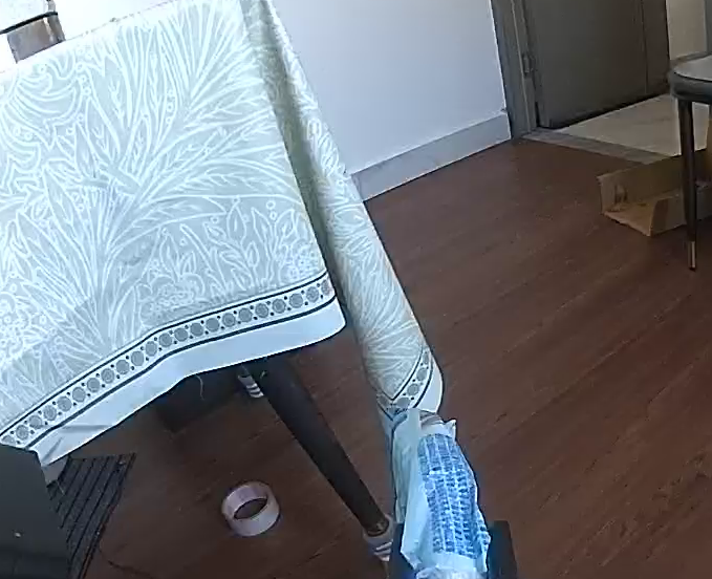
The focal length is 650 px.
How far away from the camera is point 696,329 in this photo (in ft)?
3.469

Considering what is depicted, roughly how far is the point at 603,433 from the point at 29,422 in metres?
0.792

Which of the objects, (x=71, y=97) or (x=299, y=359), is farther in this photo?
(x=299, y=359)

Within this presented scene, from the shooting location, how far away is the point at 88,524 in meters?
1.021

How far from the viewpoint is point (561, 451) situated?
0.902 meters

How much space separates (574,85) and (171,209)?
211.5 cm

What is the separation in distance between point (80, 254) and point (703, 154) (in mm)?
1590

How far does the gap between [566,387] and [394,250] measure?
716 mm

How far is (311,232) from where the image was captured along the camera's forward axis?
0.487 meters

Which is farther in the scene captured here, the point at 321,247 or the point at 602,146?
the point at 602,146

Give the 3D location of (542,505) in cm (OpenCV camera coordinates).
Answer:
(25.4, 29.6, 82.5)

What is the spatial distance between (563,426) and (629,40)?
76.00 inches

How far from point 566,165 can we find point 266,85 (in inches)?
63.68

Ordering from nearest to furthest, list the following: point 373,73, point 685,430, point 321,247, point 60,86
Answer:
point 60,86
point 321,247
point 685,430
point 373,73

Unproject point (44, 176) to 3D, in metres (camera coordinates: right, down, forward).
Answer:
(-0.215, -0.082, 0.402)

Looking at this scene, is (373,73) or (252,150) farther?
(373,73)

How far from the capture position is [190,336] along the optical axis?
19.37 inches

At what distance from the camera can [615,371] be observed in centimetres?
102.2

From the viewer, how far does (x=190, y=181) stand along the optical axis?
45.2cm

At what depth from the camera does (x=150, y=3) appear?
1.507 meters

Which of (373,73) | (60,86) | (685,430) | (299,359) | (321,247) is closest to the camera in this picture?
(60,86)

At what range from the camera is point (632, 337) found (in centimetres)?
109.0

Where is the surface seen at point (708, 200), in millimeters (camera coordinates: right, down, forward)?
(823, -233, 1359)
